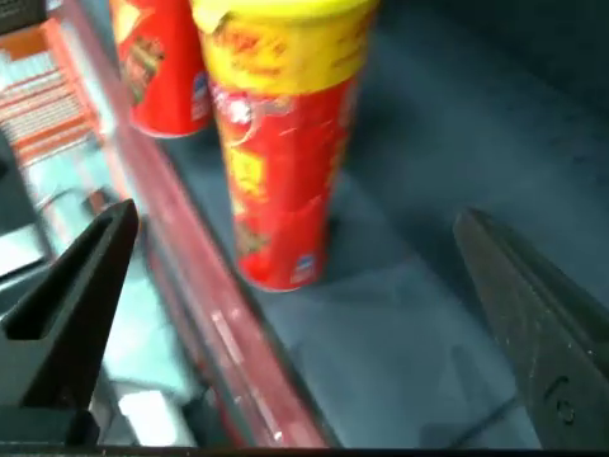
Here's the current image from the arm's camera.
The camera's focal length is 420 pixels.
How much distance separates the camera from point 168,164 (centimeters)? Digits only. 35.1
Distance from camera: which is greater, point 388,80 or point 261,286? point 388,80
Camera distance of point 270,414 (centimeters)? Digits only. 27.9
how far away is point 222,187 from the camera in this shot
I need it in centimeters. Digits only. 34.0
